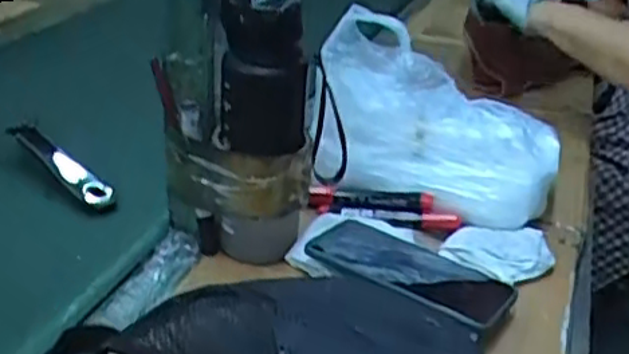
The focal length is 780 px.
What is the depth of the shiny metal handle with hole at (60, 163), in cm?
80.7
